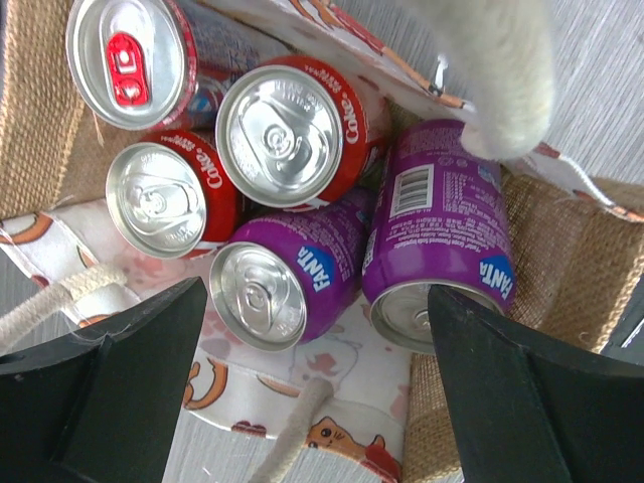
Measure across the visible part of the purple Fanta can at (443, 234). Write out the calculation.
Physical size: about 5.9 cm
Opposite edges: (367, 245), (506, 226)
Apparent size = sqrt((506 - 367)^2 + (245 - 226)^2) = 140 px
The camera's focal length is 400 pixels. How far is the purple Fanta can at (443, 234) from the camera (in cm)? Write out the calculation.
Distance from the camera = focal length * physical size / apparent size = 400 * 5.9 / 140 = 16.9 cm
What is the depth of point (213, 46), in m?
0.15
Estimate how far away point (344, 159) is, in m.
0.16
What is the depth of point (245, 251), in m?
0.17
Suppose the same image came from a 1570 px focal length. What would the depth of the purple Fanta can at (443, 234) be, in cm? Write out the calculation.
Distance from the camera = focal length * physical size / apparent size = 1570 * 5.9 / 140 = 66.2 cm
